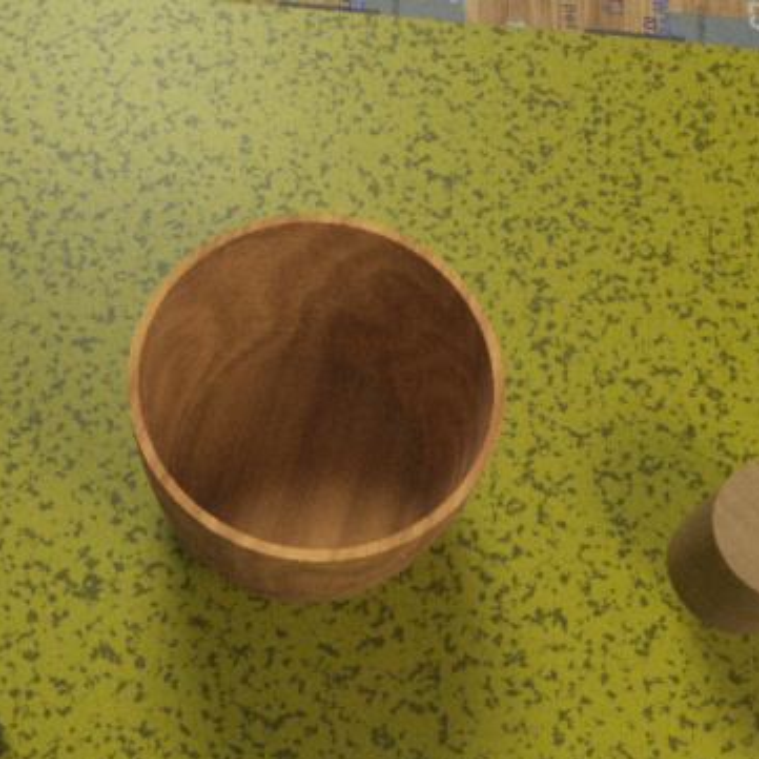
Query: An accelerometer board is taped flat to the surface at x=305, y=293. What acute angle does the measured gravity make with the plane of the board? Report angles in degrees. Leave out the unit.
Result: 5
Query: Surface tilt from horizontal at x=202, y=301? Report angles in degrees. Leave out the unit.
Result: 87
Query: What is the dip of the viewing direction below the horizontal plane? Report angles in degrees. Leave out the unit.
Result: 66
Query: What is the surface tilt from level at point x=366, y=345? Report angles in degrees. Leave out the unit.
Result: 80
